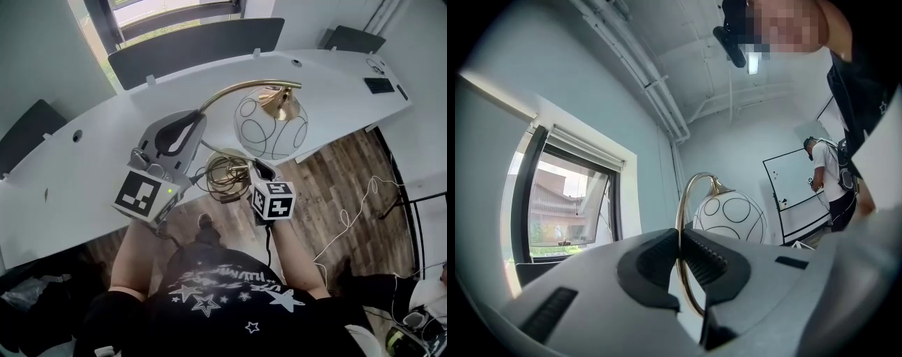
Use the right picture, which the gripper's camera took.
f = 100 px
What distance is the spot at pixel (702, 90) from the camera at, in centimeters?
Around 187.4 cm.
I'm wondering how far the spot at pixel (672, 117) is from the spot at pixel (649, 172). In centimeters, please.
Straight line: 127.2 cm.
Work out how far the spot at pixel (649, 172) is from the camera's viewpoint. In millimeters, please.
Approximately 1145 mm.
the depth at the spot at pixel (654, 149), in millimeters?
About 1418 mm from the camera.
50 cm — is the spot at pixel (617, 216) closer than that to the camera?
no
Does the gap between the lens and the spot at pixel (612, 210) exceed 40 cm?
yes
